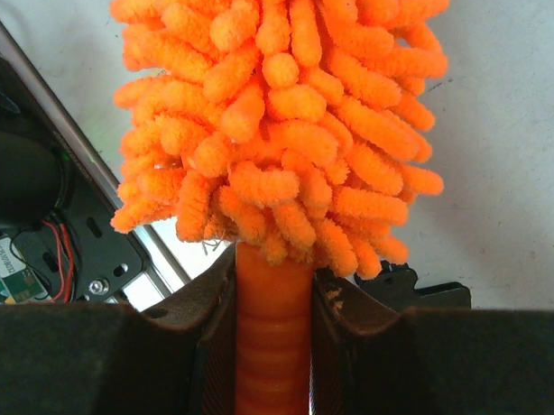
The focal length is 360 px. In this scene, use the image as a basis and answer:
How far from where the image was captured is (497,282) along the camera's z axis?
0.233m

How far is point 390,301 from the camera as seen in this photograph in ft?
0.739

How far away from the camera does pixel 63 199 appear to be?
0.245 m

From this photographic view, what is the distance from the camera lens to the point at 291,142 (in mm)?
89

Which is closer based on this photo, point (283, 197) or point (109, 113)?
point (283, 197)

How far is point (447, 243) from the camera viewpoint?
0.775ft

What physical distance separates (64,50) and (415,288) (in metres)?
0.304

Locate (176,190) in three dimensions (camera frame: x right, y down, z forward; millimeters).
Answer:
(-26, -4, 92)

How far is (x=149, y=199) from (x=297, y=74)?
1.96 inches

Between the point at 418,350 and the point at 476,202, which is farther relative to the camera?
the point at 476,202

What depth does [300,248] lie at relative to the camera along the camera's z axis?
0.313 ft

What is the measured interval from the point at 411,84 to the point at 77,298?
25.0cm

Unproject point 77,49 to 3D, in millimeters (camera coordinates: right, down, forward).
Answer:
(-148, -117, 264)

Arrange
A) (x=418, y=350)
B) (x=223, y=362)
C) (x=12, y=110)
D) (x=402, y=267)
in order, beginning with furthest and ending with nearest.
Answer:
(x=12, y=110) → (x=402, y=267) → (x=223, y=362) → (x=418, y=350)

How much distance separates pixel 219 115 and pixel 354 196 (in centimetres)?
4.1

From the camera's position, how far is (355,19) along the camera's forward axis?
0.084 metres

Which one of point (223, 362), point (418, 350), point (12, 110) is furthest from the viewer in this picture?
point (12, 110)

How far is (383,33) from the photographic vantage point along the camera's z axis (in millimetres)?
86

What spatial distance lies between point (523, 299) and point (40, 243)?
330mm

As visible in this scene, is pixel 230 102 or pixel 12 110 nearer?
pixel 230 102

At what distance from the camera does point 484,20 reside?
0.781 ft

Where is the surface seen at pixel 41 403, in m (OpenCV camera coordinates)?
(-0.020, 0.016, 0.030)

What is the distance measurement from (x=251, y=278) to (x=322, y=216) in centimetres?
2.9
